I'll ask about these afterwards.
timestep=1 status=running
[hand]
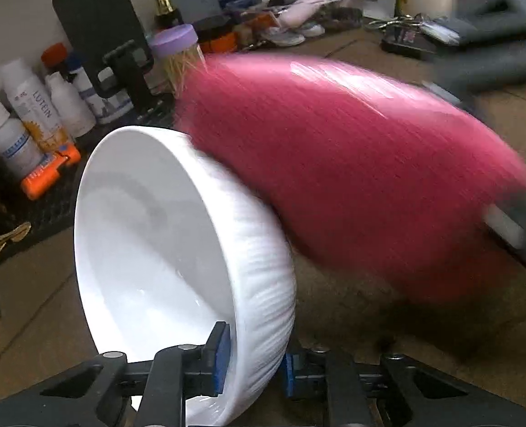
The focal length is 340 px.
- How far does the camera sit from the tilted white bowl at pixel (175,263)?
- The distance between the lens and the tilted white bowl at pixel (175,263) is 6.1 inches.
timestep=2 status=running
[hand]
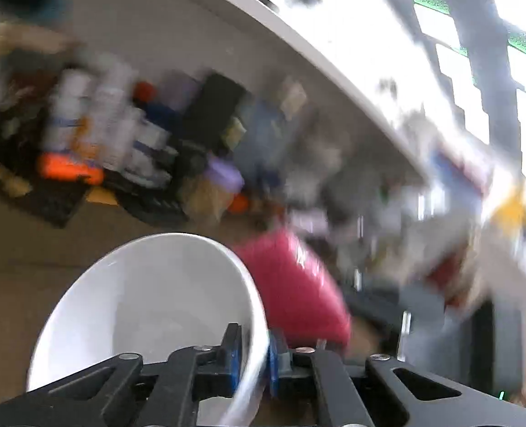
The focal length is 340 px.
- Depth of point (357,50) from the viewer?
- In camera coordinates, point (357,50) has a depth of 142.2 inches.
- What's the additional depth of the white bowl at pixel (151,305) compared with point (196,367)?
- With point (196,367) set to zero depth, the white bowl at pixel (151,305) sits at 3.2 inches.
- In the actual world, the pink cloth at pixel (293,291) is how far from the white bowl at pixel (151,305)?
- A straight line from the pink cloth at pixel (293,291) to the white bowl at pixel (151,305) would be 4.0 inches long.
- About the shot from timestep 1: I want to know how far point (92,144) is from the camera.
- The distance between the lens and point (92,144) is 12.3 inches.
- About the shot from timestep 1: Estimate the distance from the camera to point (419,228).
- Judging by eye, point (419,228) is 3.6 inches from the camera.
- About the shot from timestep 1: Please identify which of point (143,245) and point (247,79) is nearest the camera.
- The nearer to the camera, of point (143,245) and point (247,79), is point (247,79).
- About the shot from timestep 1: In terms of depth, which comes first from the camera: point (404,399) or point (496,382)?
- Weighing point (404,399) against point (496,382) for camera distance, the nearer is point (404,399).
